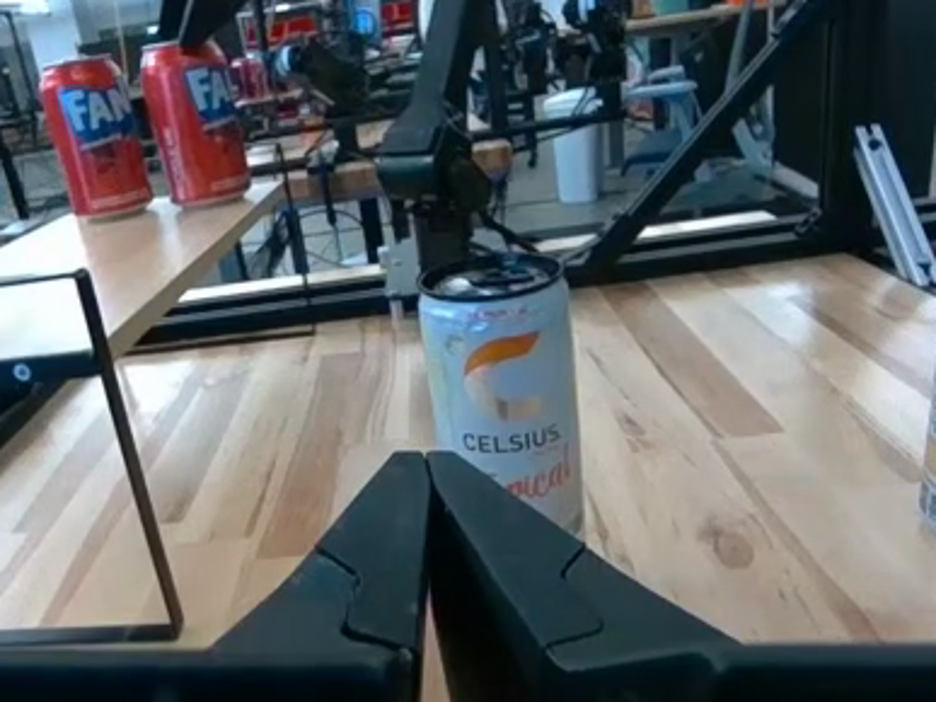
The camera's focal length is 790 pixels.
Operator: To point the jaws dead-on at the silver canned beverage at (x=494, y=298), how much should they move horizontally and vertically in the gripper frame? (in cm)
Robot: It's 3.8 centimetres to the right and 2.2 centimetres down.
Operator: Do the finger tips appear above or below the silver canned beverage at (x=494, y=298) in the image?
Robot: In the image, the finger tips are below the silver canned beverage at (x=494, y=298).
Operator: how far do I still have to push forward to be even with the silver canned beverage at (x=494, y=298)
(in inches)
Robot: About 6.8 inches, forward only.
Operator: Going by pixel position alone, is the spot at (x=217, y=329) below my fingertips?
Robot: No.
